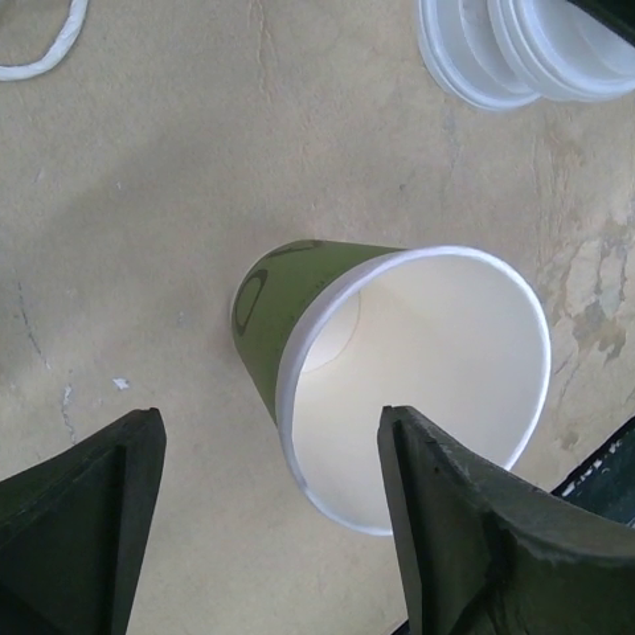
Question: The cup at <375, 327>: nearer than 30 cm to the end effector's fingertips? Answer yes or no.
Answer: Yes.

